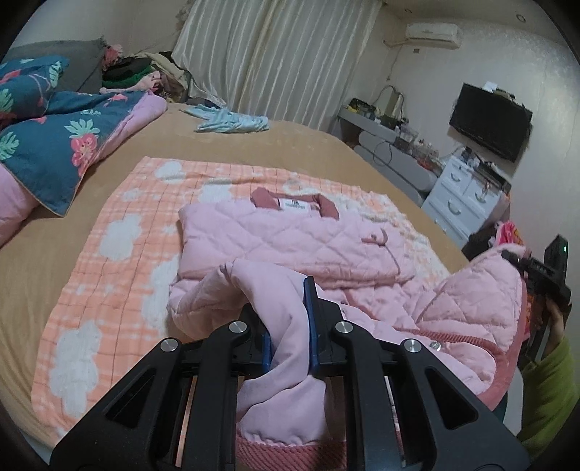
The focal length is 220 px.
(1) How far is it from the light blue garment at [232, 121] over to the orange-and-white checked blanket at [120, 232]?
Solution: 95.2 cm
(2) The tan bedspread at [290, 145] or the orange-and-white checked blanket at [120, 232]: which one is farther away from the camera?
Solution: the tan bedspread
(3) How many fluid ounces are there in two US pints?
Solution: 32 fluid ounces
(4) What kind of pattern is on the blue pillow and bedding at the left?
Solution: They have a print of flowers and leaves.
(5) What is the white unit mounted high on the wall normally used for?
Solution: Cooling the room's air
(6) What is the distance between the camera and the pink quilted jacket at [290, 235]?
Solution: 40.2 cm
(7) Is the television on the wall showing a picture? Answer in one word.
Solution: No
